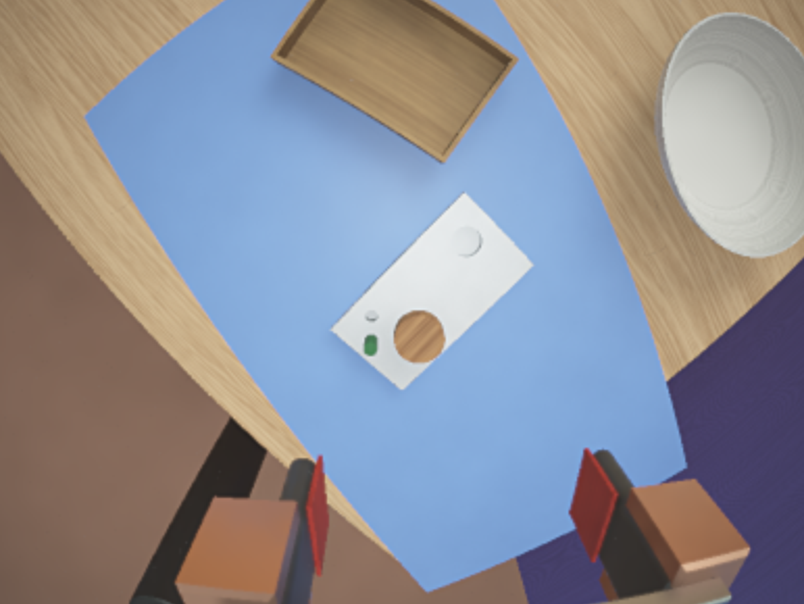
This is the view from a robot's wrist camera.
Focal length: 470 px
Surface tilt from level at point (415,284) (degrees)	0°
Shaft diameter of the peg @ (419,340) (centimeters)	3.4 centimeters
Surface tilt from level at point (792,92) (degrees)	57°
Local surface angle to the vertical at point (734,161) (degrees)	90°
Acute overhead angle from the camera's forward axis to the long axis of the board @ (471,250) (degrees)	48°
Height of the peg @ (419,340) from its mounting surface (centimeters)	1.3 centimeters
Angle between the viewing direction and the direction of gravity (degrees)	16°
